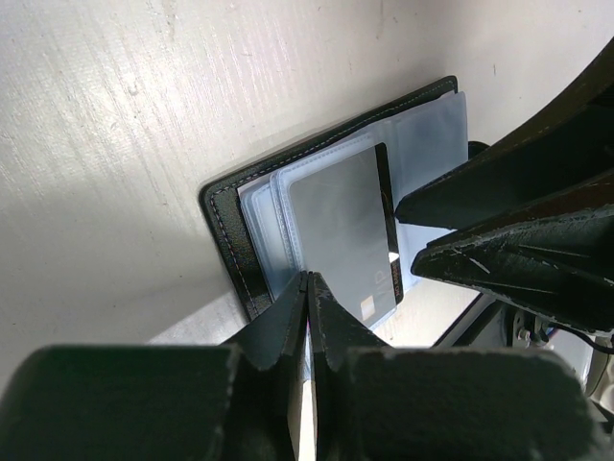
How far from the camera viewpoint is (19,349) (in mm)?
101

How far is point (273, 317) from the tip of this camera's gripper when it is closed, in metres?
0.05

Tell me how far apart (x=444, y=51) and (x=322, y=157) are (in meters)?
0.11

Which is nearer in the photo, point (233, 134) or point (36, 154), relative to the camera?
point (36, 154)

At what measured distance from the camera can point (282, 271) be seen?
0.15 meters

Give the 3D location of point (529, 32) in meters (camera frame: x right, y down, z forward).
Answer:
(0.155, -0.144, 0.262)

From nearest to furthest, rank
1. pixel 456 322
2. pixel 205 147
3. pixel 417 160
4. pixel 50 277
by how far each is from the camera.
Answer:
pixel 50 277
pixel 205 147
pixel 417 160
pixel 456 322

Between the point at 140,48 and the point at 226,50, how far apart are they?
0.090ft

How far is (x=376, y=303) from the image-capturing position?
0.631ft

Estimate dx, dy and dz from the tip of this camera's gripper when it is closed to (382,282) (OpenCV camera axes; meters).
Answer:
(0.039, 0.006, 0.042)

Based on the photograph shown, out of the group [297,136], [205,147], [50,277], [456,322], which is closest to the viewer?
[50,277]

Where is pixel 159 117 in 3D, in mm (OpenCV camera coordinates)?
(-45, -35, 112)

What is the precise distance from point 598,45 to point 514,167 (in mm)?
323

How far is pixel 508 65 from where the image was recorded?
253mm

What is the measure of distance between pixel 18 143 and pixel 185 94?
4.6 cm

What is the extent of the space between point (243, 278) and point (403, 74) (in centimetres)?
12.4

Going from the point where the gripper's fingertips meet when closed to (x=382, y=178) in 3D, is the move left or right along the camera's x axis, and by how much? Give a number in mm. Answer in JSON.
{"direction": "right", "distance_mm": 36}

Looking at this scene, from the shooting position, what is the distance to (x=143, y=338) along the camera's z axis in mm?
124

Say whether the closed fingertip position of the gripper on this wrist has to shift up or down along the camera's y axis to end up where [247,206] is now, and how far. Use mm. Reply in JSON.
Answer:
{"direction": "up", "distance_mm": 28}

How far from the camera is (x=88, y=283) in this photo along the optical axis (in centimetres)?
10.9

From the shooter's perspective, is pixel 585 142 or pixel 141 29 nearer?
pixel 141 29

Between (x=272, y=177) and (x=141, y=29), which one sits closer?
(x=141, y=29)

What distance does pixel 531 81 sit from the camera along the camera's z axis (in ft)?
0.93

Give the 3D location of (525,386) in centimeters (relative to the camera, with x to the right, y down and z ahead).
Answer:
(1.8, 1.2, 3.1)

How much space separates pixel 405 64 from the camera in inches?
7.13

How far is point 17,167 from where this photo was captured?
0.302 ft

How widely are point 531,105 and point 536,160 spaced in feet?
0.55
